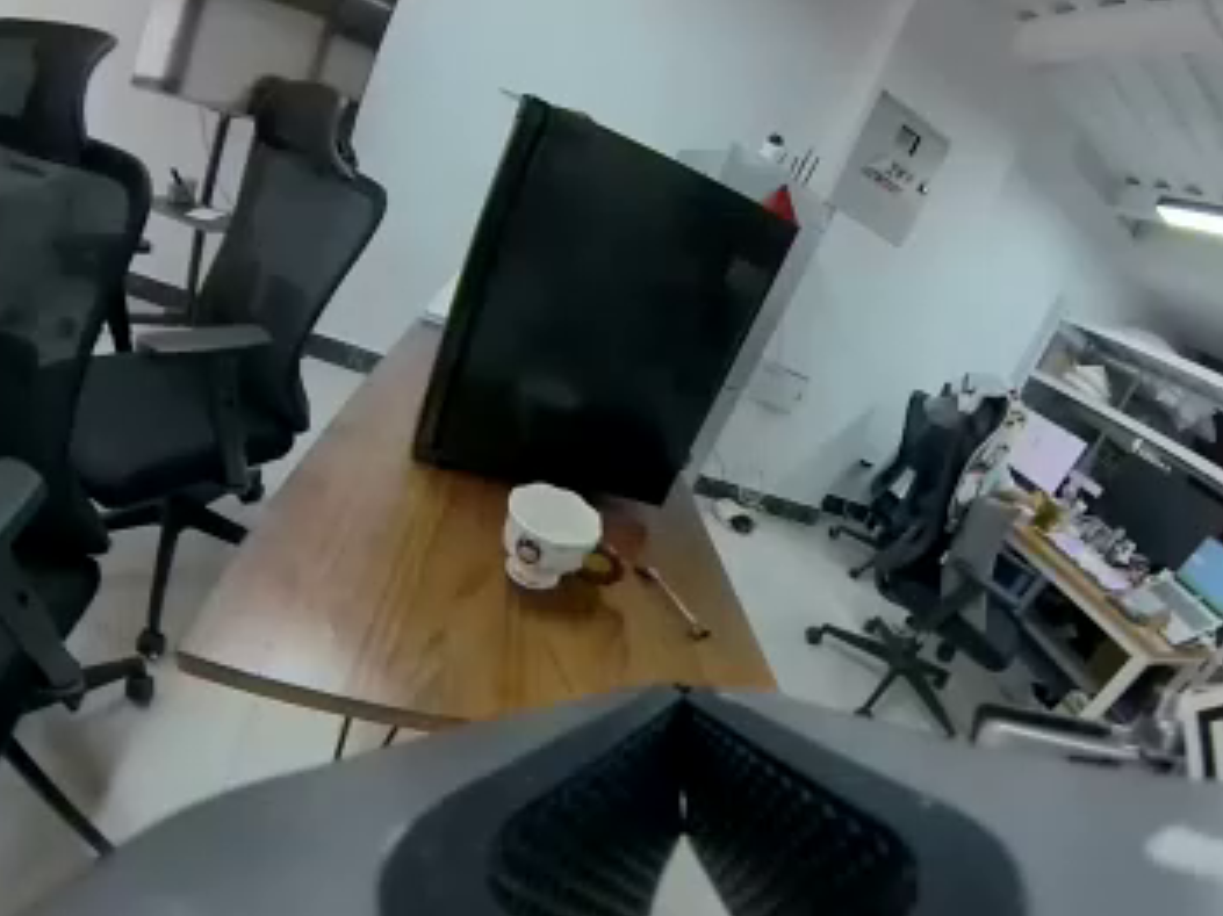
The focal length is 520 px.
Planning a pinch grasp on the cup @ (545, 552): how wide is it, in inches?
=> 4.1 in
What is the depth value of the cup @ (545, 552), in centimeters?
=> 52.2 cm
